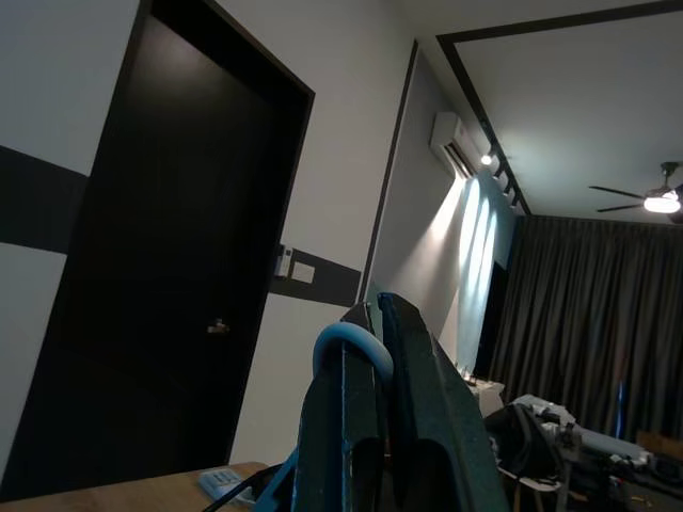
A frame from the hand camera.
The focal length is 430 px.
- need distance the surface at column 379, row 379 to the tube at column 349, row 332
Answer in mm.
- 10 mm.
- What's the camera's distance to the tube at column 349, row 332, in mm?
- 80 mm.
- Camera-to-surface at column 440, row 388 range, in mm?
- 73 mm.
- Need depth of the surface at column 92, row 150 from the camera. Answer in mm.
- 1052 mm.
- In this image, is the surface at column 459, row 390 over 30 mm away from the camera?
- Yes.
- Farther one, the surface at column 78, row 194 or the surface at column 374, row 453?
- The surface at column 78, row 194.
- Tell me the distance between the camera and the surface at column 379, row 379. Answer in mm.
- 76 mm.
